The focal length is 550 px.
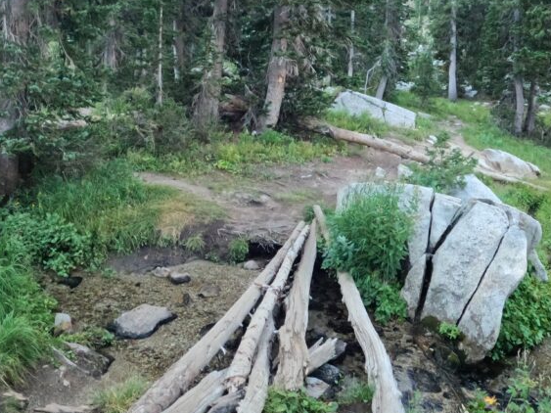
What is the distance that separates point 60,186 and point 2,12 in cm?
331

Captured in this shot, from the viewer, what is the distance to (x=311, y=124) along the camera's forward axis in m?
19.6

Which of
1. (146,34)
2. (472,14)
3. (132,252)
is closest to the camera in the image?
(132,252)

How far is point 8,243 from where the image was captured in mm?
8944

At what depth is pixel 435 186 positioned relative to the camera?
34.7 ft

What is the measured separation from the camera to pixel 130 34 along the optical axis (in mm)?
16514

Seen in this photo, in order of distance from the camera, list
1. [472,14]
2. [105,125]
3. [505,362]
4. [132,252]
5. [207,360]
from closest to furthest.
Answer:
[207,360] < [505,362] < [132,252] < [105,125] < [472,14]

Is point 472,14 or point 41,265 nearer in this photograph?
point 41,265

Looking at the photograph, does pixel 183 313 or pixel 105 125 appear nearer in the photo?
pixel 183 313

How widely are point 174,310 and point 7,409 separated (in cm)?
299

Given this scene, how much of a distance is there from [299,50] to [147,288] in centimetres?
1189

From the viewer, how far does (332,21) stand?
21.1 metres

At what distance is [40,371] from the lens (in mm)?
6349

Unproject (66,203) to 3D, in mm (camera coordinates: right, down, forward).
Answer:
(-3995, -56, 10710)

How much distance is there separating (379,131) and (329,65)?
3.60m

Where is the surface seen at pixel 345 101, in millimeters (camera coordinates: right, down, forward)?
(3183, -4709, 25017)

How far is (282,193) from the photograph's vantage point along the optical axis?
532 inches

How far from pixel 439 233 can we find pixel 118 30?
15.8 m

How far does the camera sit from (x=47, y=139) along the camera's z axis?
10.5 m

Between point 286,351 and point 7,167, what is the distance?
23.8 ft

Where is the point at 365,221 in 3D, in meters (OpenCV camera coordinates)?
(1.47, 0.25, 9.00)

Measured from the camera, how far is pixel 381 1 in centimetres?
3343

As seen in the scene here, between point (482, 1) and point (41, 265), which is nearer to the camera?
point (41, 265)
